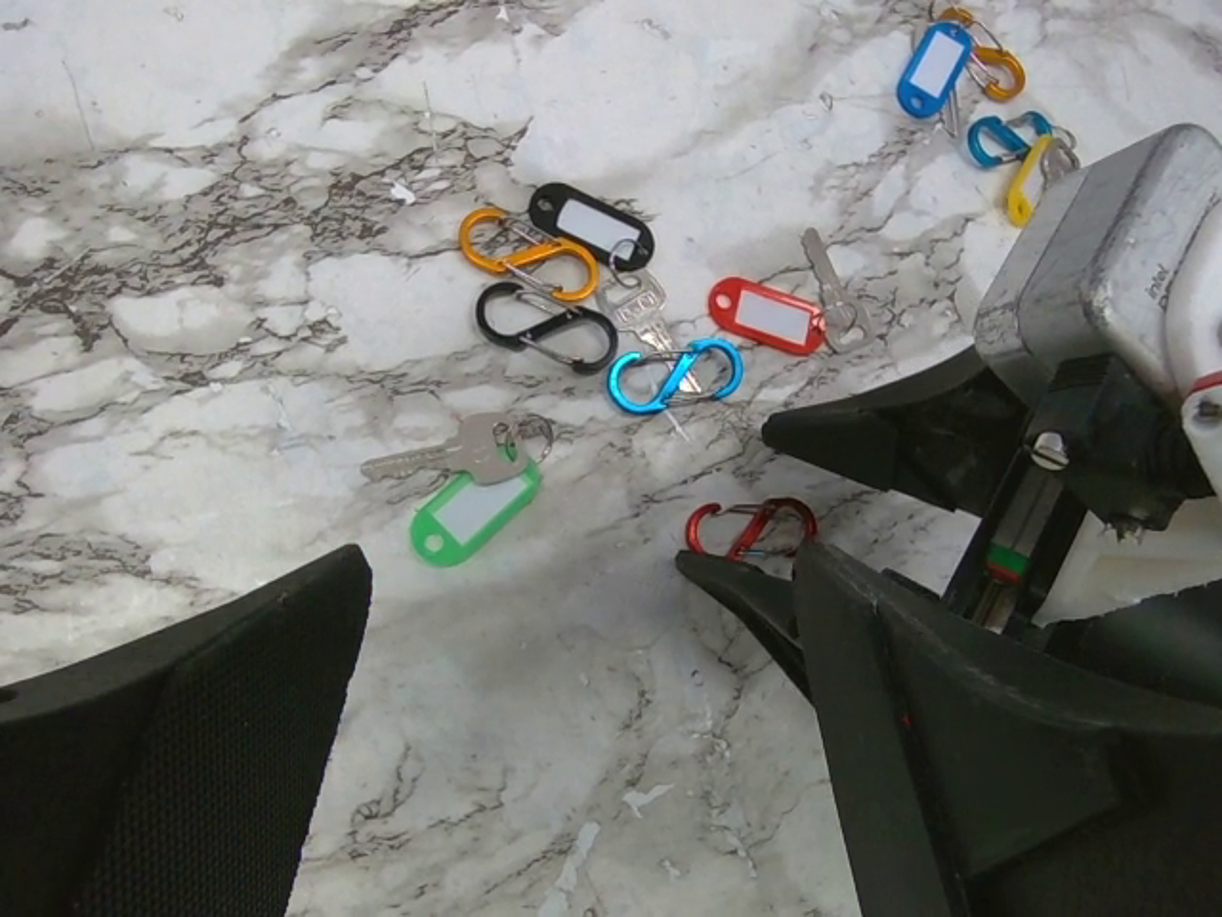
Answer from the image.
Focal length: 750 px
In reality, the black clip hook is 0.8 inches wide.
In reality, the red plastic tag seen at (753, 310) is 0.8 inches wide.
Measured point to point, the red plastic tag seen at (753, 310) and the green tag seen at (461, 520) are 5.4 inches apart.
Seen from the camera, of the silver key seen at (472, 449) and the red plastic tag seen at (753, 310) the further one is the red plastic tag.
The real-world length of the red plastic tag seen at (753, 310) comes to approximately 1.9 inches.
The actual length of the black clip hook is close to 2.0 inches.
